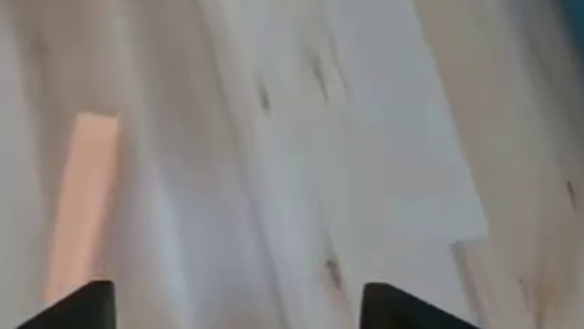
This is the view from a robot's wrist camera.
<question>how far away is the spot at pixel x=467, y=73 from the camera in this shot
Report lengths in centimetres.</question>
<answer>28.6</answer>
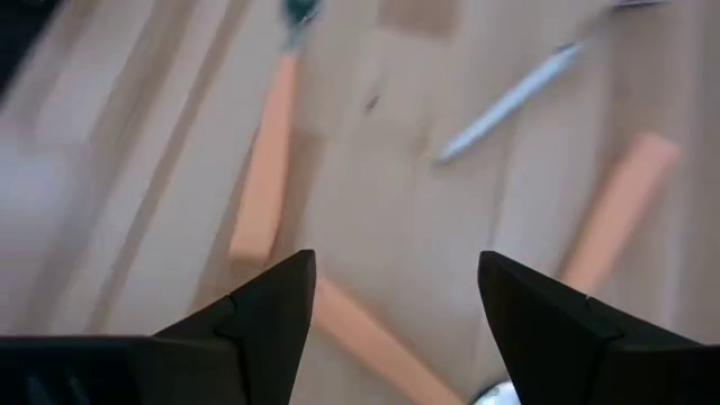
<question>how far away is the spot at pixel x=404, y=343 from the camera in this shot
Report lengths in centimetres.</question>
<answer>16.6</answer>
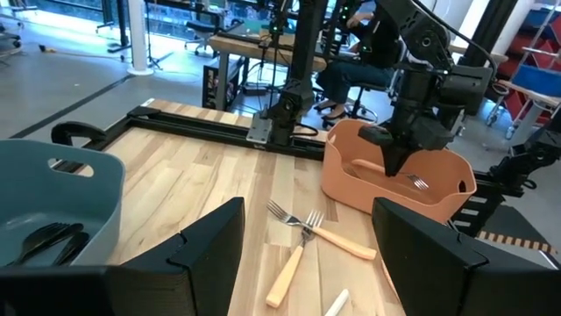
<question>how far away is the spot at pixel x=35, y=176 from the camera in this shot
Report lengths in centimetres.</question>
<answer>37.7</answer>
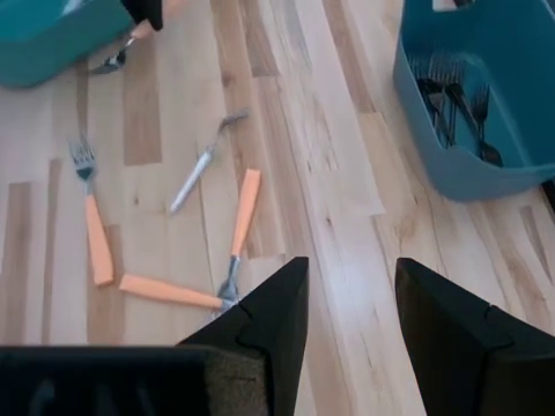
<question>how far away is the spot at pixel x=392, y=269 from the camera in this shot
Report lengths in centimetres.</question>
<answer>43.3</answer>
